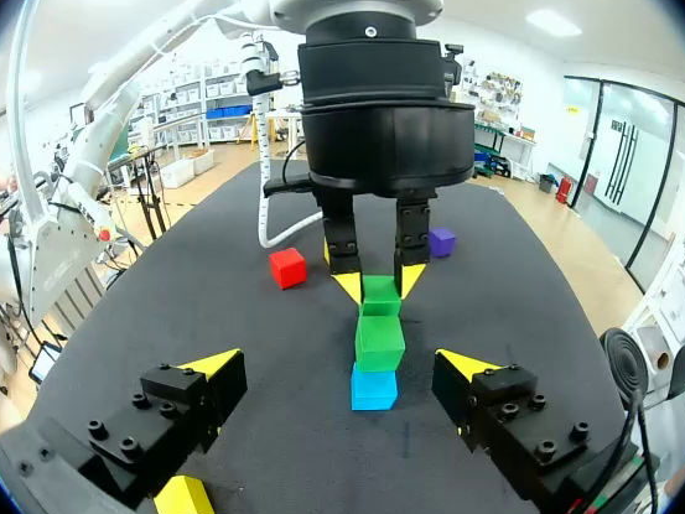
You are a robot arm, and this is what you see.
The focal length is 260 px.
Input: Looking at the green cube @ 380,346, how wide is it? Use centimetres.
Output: It measures about 3.2 cm.
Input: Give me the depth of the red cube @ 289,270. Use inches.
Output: I'd say 10.8 in.
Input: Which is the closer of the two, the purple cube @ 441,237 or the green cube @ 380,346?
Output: That would be the green cube.
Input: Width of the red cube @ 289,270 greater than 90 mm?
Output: nope
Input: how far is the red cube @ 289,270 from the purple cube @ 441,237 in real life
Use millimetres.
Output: About 205 mm apart.
